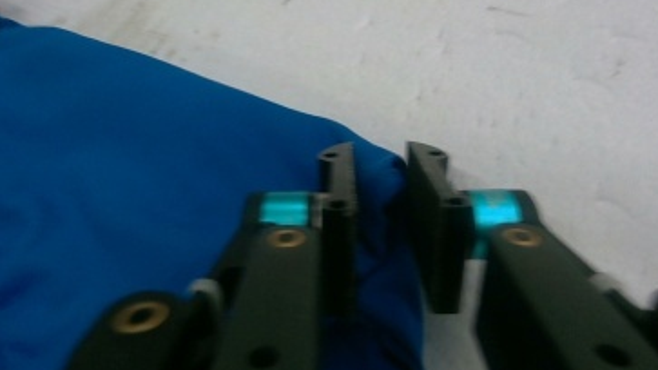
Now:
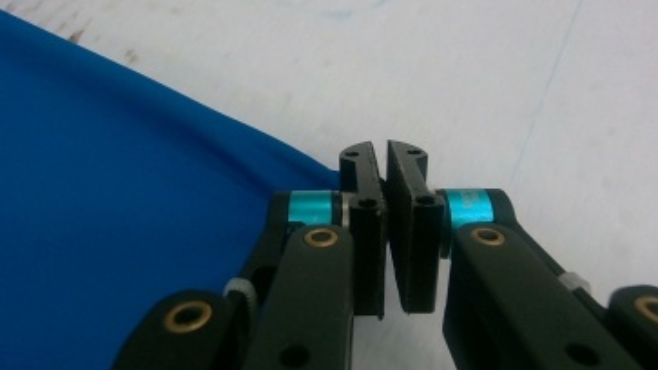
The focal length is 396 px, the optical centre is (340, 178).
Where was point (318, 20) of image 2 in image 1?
out of view
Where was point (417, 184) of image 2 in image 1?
on the gripper
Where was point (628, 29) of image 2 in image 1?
out of view
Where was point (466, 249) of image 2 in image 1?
on the gripper
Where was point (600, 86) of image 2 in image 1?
out of view
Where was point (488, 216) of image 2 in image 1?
on the gripper
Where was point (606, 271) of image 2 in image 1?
out of view
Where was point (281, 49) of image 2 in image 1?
out of view
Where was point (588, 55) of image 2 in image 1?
out of view
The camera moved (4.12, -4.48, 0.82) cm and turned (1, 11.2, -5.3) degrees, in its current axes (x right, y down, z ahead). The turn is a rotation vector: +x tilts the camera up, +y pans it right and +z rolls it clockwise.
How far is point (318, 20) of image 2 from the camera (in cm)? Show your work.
Same point in image 1: out of view, so can't triangulate
Depth by eye ≈ 17.0 cm
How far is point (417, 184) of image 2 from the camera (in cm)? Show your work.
Same point in image 1: it moves with the camera, so can't triangulate
Depth by eye ≈ 8.6 cm
